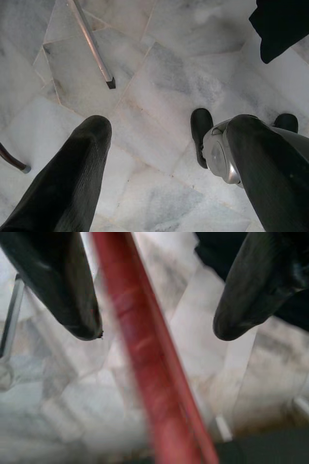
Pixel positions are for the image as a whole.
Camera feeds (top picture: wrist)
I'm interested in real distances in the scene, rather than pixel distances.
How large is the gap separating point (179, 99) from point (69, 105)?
358mm

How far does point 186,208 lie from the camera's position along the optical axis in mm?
644

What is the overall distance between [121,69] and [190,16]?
270 millimetres

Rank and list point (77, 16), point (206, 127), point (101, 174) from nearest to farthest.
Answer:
point (101, 174), point (77, 16), point (206, 127)

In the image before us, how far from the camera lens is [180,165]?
632mm

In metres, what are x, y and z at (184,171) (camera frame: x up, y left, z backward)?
(-0.174, -0.093, -0.633)

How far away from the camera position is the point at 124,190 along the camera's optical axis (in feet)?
2.117

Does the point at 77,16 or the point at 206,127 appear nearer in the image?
the point at 77,16

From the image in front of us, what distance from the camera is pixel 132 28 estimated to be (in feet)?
1.977

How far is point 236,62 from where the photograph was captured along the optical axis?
1.960 feet

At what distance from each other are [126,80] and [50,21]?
30.9cm

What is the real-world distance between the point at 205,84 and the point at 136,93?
0.720 ft

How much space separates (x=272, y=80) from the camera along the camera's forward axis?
596 mm

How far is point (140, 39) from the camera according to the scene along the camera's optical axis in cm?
60.4

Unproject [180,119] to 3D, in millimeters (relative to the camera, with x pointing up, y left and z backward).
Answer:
(-5, -77, -621)

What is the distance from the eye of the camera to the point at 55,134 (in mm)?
641

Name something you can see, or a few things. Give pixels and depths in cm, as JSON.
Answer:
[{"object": "marble floor", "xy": [159, 73], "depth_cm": 61.1}]

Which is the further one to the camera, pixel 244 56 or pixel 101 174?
pixel 244 56
